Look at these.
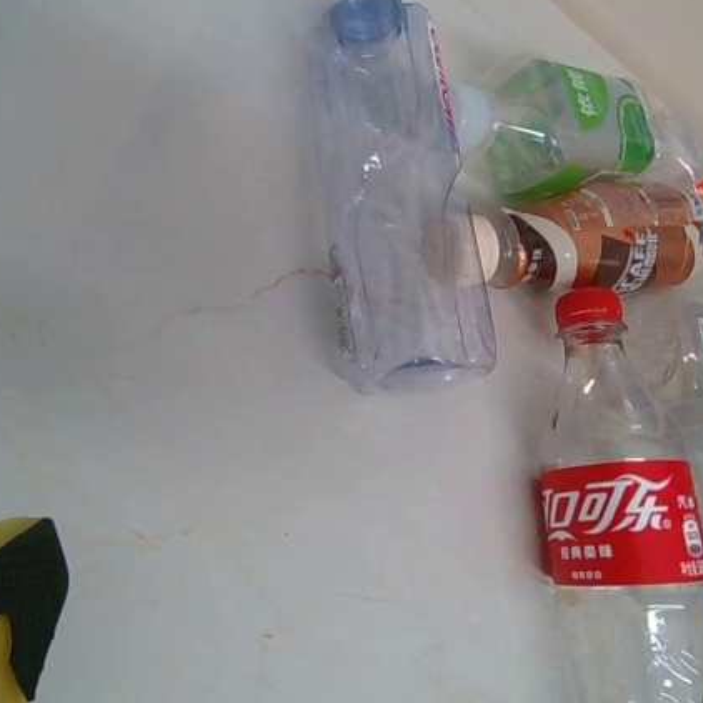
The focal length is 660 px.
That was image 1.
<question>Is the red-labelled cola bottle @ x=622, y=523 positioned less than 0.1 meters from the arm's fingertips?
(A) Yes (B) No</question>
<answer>B</answer>
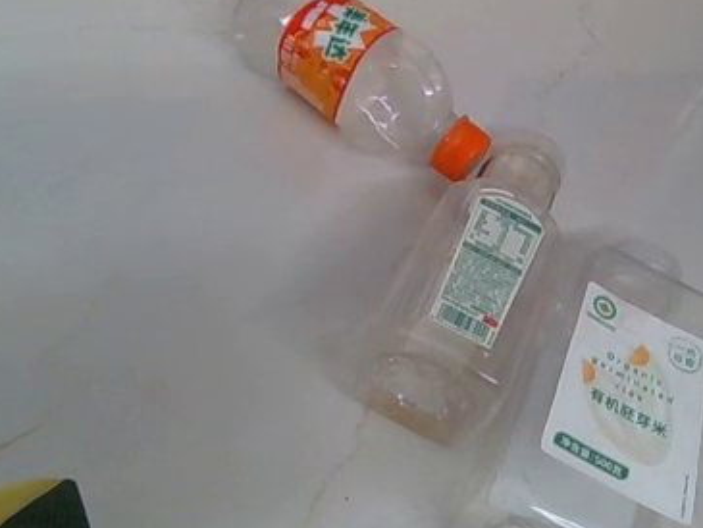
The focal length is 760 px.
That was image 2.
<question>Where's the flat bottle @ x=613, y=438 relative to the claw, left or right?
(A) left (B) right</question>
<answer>B</answer>
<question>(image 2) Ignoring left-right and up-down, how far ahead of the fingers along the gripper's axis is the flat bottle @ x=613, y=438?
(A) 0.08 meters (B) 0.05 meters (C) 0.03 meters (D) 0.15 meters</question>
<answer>D</answer>
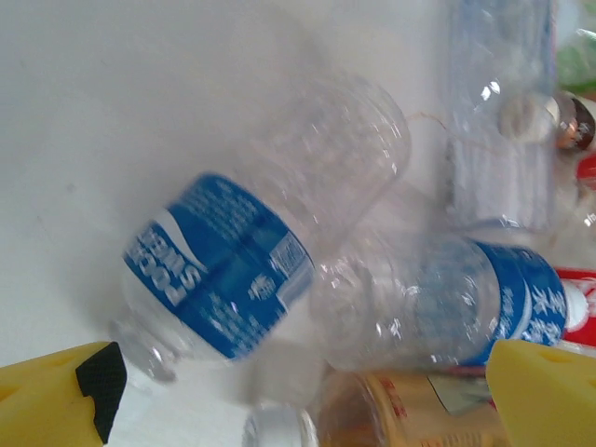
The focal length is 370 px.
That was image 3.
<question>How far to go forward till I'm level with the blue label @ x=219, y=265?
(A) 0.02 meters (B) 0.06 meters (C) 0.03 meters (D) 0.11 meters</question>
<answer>C</answer>
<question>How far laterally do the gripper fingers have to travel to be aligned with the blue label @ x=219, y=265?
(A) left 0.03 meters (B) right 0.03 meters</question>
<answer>A</answer>
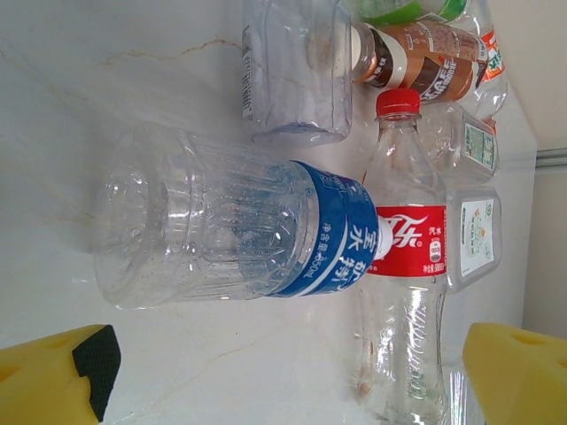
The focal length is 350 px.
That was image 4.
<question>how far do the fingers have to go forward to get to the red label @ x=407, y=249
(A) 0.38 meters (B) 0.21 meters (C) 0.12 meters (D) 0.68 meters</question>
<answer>C</answer>
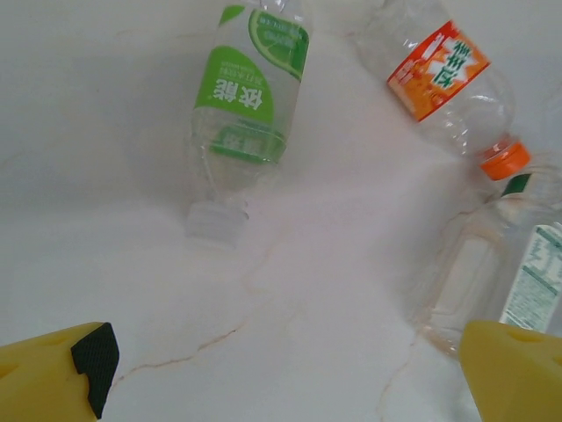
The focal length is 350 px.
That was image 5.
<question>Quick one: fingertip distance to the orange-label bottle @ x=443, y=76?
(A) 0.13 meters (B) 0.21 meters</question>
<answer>B</answer>
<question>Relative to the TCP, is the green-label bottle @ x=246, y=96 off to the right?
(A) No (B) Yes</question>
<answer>A</answer>
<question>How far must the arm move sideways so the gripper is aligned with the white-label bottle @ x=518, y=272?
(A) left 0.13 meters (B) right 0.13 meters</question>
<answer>B</answer>
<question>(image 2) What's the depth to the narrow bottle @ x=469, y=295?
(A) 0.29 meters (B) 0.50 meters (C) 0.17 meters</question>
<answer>A</answer>
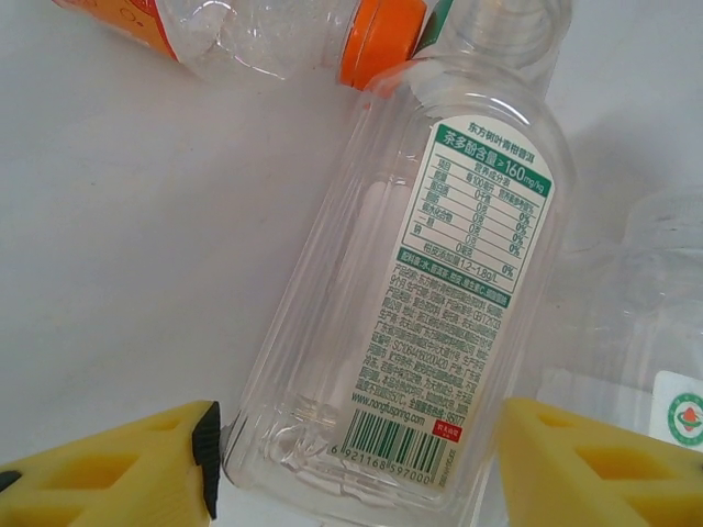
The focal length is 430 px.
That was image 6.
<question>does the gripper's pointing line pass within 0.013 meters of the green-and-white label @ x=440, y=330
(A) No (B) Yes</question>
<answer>A</answer>
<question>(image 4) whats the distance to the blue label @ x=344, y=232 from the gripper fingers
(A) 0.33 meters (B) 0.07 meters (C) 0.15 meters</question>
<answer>B</answer>
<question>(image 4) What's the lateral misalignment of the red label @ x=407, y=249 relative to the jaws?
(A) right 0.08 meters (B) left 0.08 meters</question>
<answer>A</answer>
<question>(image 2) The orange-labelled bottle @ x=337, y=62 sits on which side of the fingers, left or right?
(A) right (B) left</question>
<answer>B</answer>
